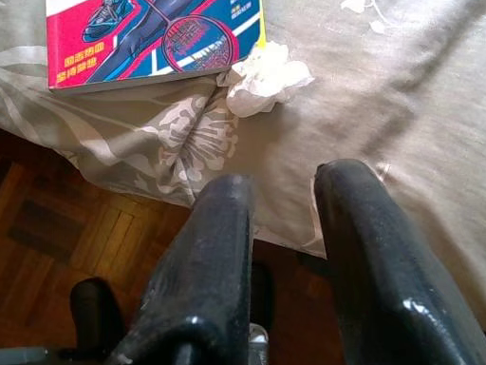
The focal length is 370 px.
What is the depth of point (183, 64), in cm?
20.6
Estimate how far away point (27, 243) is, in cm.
73.2
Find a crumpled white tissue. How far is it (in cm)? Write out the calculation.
Location: (263, 80)
Edges: (229, 106), (289, 60)
Size in pixels = sqrt((289 - 229)^2 + (106 - 60)^2) = 76 px
Actual size ≈ 4.4 cm
Distance from the camera = focal length * actual size / size in pixels = 370 * 4.4 / 76 = 21.4 cm
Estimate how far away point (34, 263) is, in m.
0.730
